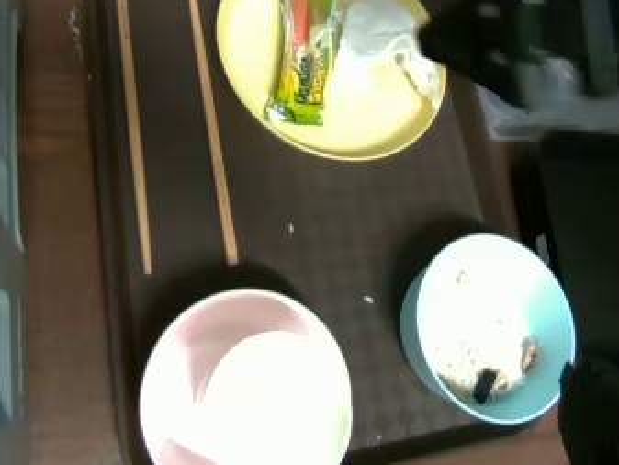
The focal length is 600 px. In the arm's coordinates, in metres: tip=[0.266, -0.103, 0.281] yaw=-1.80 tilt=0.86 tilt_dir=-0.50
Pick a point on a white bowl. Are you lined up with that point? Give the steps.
White bowl: at (210, 337)
Spot straight below the gripper: (125, 400)
Offset right in the picture ≈ 0.043 m
Offset up in the picture ≈ 0.036 m
Picture right, in the arm's axes = (cos(yaw), sin(yaw)) = (cos(-1.80), sin(-1.80)) = (-0.227, -0.974)
Picture up, in the arm's axes = (-sin(yaw), cos(yaw)) = (0.974, -0.227)
Move = offset right × picture right + offset up × picture up = 0.043 × (-0.227, -0.974) + 0.036 × (0.974, -0.227) = (0.025, -0.050) m
Target = tip + move = (0.266, -0.103) + (0.025, -0.050) = (0.291, -0.153) m
Length of the move = √(0.025² + (-0.050)²) = 0.056 m
Lined up (within 0.02 m)? 0.056 ≥ 0.02, so no
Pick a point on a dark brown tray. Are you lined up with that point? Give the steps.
Dark brown tray: at (344, 223)
Spot straight below the gripper: (125, 400)
Offset right in the picture ≈ 0.141 m
Offset up in the picture ≈ 0.120 m
Picture right, in the arm's axes = (cos(yaw), sin(yaw)) = (cos(-1.80), sin(-1.80)) = (-0.227, -0.974)
Picture up, in the arm's axes = (-sin(yaw), cos(yaw)) = (0.974, -0.227)
Move = offset right × picture right + offset up × picture up = 0.141 × (-0.227, -0.974) + 0.120 × (0.974, -0.227) = (0.085, -0.165) m
Target = tip + move = (0.266, -0.103) + (0.085, -0.165) = (0.351, -0.268) m
Length of the move = √(0.085² + (-0.165)²) = 0.186 m
Lined up (within 0.02 m)? 0.186 ≥ 0.02, so no
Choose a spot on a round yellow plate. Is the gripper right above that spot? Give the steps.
Round yellow plate: at (381, 114)
Spot straight below the gripper: (125, 400)
Offset right in the picture ≈ 0.173 m
Offset up in the picture ≈ 0.208 m
Picture right, in the arm's axes = (cos(yaw), sin(yaw)) = (cos(-1.80), sin(-1.80)) = (-0.227, -0.974)
Picture up, in the arm's axes = (-sin(yaw), cos(yaw)) = (0.974, -0.227)
Move = offset right × picture right + offset up × picture up = 0.173 × (-0.227, -0.974) + 0.208 × (0.974, -0.227) = (0.163, -0.216) m
Target = tip + move = (0.266, -0.103) + (0.163, -0.216) = (0.429, -0.319) m
Length of the move = √(0.163² + (-0.216)²) = 0.271 m
Lined up (within 0.02 m)? 0.271 ≥ 0.02, so no
